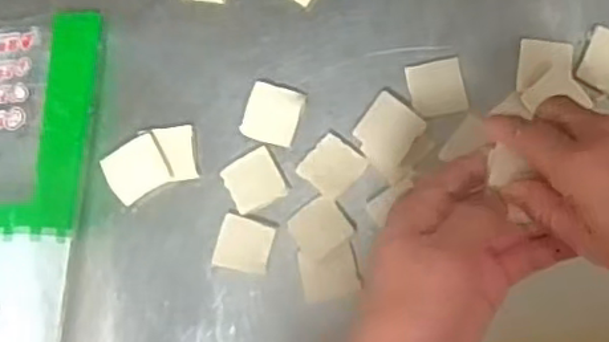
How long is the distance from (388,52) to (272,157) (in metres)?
0.123

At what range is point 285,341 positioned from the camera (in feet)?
1.989

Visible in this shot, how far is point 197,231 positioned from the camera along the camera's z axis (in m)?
0.622

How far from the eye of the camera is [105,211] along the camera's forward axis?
0.632m

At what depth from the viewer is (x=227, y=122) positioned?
2.020 ft

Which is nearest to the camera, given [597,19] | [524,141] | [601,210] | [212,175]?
[601,210]

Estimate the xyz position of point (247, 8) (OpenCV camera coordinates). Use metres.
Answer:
(-0.046, -0.132, 0.618)

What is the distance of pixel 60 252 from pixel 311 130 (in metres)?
0.210

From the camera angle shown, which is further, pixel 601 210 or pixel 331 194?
pixel 331 194

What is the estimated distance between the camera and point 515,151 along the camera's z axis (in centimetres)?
42.3

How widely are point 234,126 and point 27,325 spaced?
20.7 centimetres

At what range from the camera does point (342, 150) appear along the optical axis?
1.945ft

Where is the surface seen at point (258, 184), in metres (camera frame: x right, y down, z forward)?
(-0.036, 0.011, 0.609)

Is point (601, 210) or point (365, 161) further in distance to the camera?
point (365, 161)

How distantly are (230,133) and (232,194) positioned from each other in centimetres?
4.9

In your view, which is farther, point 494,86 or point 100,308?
point 100,308

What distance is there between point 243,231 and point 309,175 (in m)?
0.068

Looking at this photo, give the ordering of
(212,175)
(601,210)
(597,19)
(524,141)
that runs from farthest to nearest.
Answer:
(212,175) → (597,19) → (524,141) → (601,210)

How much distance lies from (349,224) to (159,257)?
0.158 m

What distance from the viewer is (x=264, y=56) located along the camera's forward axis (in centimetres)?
61.5

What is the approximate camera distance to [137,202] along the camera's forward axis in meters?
0.628

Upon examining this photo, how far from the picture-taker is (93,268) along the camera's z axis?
25.23 inches

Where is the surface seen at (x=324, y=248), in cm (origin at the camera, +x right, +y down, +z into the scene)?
(1.6, 6.0, 59.1)
